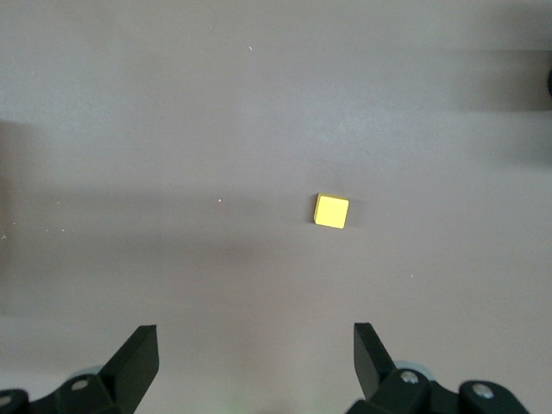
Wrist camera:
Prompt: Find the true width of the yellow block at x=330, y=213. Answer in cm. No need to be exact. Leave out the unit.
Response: 5

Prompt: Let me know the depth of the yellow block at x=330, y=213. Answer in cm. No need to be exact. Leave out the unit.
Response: 57

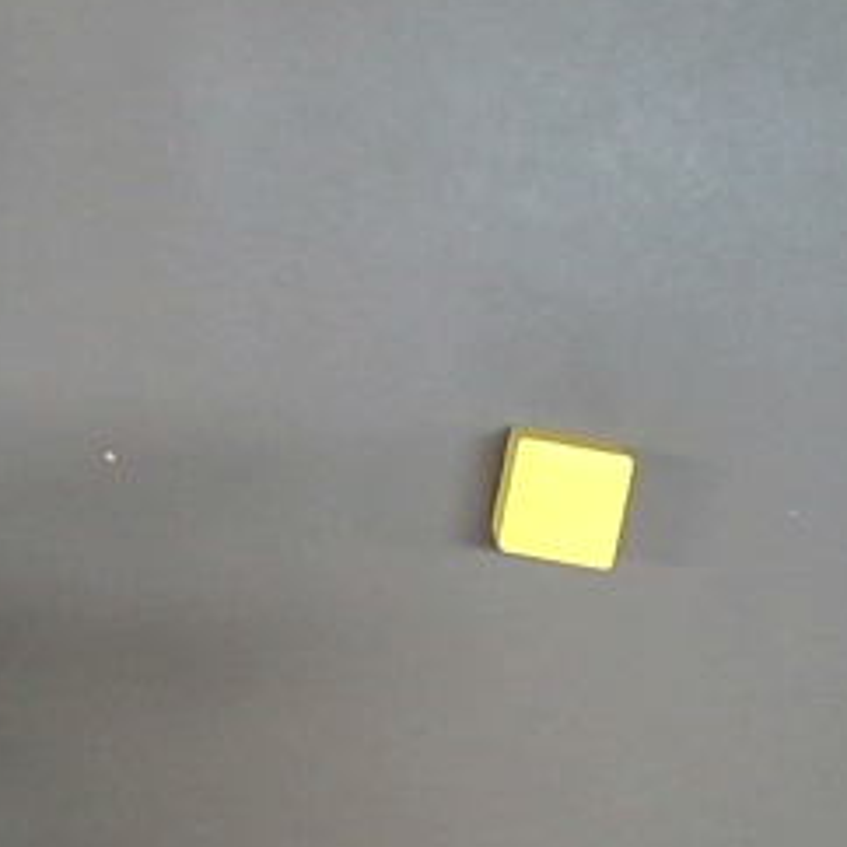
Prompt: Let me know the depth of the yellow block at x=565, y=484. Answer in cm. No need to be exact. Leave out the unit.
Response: 57

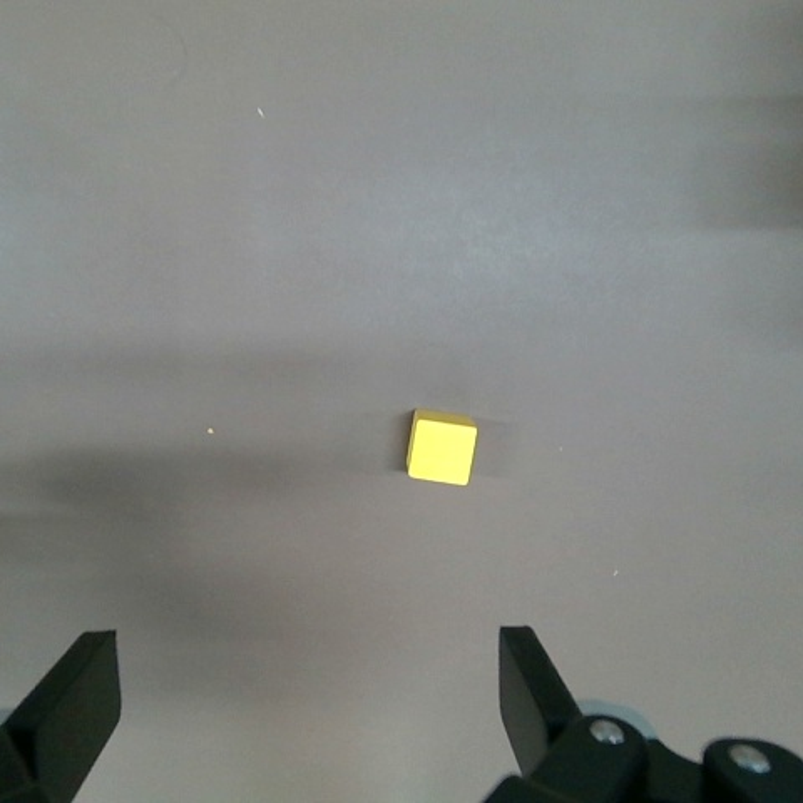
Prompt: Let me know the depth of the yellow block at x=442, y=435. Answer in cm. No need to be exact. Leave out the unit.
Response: 53

